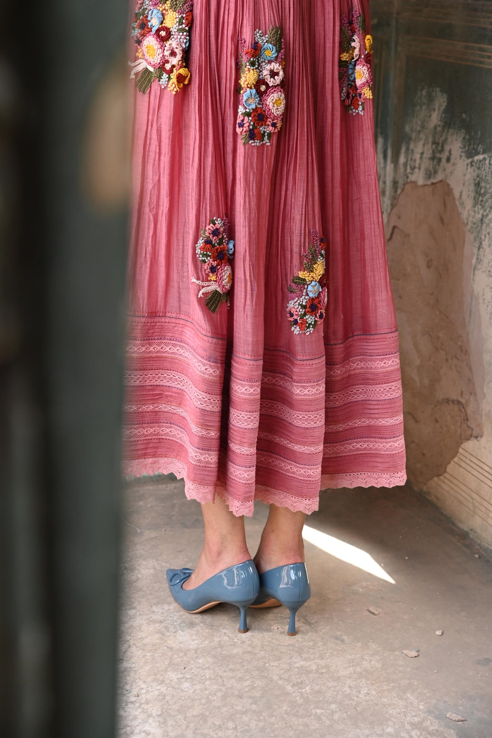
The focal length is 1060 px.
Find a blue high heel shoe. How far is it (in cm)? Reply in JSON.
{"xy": [218, 589], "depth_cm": 208.5}
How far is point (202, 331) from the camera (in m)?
1.909
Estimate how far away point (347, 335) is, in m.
2.059
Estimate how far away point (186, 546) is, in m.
2.359
